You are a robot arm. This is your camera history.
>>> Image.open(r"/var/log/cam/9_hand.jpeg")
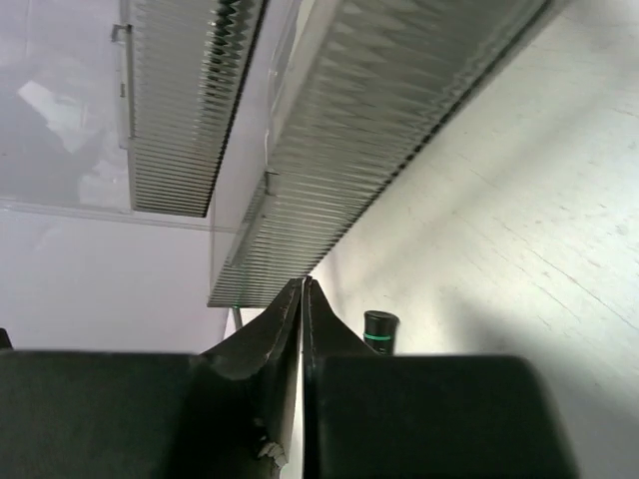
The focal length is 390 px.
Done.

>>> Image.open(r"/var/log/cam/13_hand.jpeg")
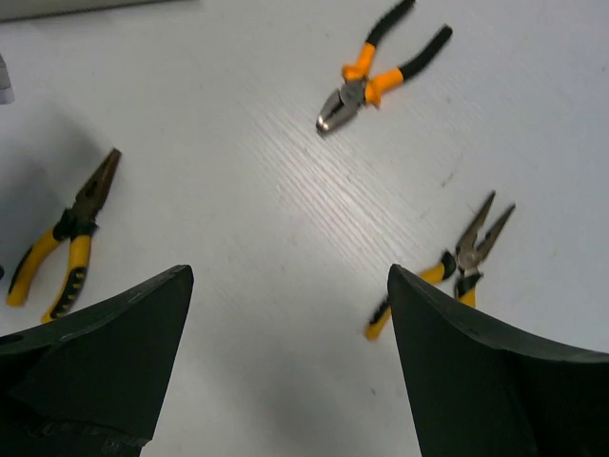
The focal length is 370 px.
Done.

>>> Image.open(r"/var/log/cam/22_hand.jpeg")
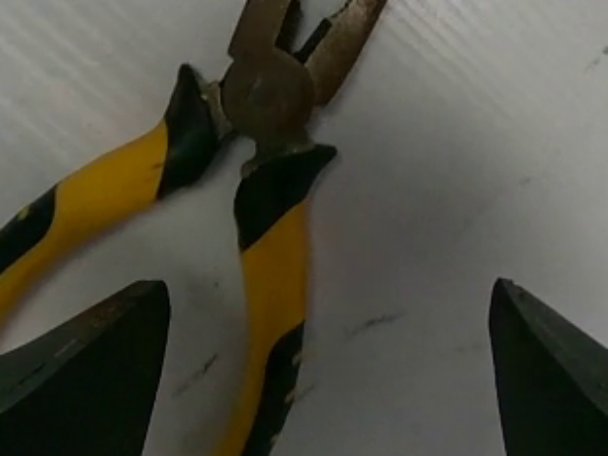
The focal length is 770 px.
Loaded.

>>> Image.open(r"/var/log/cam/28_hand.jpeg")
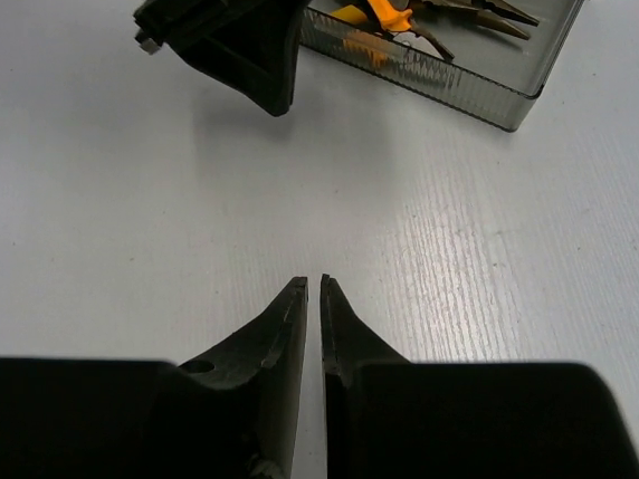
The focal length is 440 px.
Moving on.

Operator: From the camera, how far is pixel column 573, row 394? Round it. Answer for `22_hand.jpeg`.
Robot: 9 centimetres
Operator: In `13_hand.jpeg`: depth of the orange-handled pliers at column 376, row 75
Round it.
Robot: 32 centimetres
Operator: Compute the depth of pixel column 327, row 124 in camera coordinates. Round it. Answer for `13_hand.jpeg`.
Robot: 32 centimetres
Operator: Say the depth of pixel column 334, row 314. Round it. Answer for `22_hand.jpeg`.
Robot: 18 centimetres
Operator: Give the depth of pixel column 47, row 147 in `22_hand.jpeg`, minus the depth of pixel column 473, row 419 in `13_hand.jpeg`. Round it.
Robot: 9 centimetres
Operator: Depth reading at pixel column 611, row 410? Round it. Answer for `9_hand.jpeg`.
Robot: 12 centimetres
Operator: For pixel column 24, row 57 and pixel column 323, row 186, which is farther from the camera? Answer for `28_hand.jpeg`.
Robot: pixel column 24, row 57
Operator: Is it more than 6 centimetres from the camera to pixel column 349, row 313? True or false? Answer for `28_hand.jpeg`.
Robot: true
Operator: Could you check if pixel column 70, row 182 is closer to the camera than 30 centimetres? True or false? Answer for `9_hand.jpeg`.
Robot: false
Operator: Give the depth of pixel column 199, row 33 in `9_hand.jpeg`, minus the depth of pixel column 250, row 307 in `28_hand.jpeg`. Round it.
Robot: -15 centimetres
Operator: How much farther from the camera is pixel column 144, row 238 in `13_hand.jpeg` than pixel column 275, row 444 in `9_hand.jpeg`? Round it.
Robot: 27 centimetres
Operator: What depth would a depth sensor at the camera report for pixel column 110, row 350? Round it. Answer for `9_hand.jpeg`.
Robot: 73 centimetres
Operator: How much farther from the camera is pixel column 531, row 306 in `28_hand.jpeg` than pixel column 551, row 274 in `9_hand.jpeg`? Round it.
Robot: 13 centimetres
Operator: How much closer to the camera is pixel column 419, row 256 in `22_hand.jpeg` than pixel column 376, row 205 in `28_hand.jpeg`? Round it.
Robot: 14 centimetres
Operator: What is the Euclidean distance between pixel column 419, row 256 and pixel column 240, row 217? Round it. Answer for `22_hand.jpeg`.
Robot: 4 centimetres
